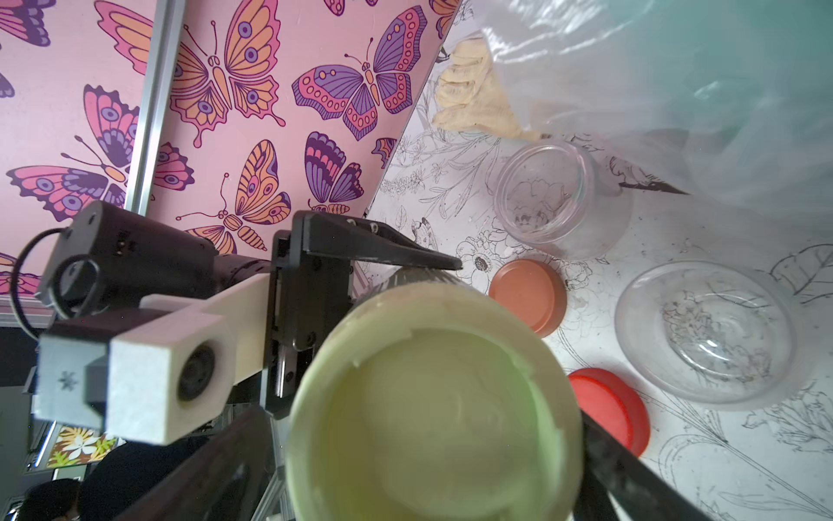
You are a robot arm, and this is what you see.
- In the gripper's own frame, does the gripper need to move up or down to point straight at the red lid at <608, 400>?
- Down
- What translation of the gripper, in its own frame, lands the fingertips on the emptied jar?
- Right: 11.3cm / up: 1.9cm / forward: 14.9cm
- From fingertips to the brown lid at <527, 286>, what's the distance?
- 25.8cm
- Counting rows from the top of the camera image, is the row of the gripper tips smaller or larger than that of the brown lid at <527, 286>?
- Larger
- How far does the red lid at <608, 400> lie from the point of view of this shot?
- 23.7cm
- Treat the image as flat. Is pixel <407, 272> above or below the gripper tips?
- Above
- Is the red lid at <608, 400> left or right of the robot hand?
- Right
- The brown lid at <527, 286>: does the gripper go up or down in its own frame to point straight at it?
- Down
